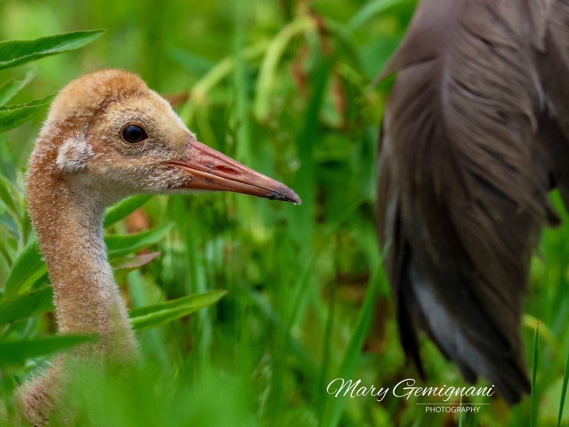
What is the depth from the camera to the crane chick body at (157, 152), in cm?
473.6
